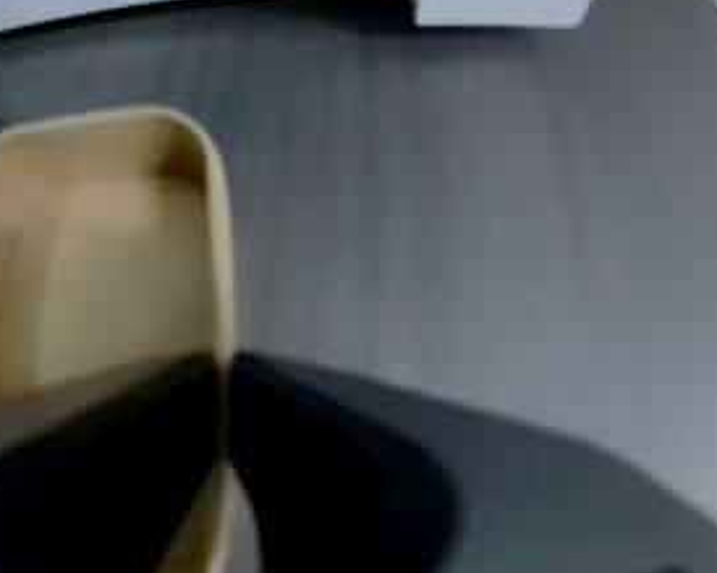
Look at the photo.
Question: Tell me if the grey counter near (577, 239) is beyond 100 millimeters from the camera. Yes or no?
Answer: Yes.

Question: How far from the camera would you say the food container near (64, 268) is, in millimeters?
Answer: 134 millimeters.

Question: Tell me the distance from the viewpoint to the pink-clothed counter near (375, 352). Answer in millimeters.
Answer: Not found.

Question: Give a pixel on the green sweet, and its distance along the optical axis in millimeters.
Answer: Not in frame.

